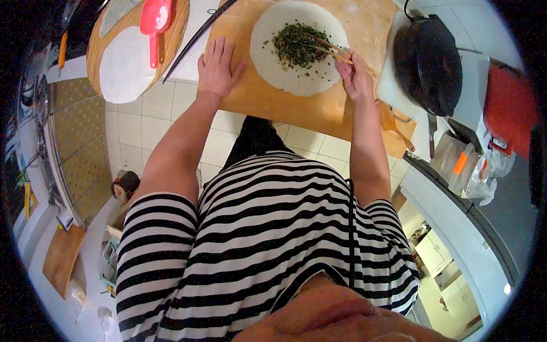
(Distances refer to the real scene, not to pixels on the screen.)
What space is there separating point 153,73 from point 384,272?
0.635 m

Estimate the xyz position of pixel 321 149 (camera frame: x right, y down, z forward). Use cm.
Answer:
(39.0, -13.5, 141.0)

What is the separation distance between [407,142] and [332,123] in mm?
351

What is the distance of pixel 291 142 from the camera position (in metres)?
1.297

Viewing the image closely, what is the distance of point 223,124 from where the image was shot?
1130 mm

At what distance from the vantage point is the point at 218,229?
16.1 cm

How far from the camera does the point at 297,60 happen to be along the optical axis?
0.376m

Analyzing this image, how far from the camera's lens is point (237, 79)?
0.386m

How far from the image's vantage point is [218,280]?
0.122 m

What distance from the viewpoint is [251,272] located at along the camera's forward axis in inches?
5.26

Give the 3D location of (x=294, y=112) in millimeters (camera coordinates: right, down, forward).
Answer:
(53, -145, 457)

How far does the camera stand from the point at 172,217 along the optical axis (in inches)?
6.51

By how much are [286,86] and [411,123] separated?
0.476m

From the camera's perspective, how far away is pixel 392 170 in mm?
1534

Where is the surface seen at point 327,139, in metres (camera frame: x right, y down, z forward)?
(0.426, -0.213, 1.365)
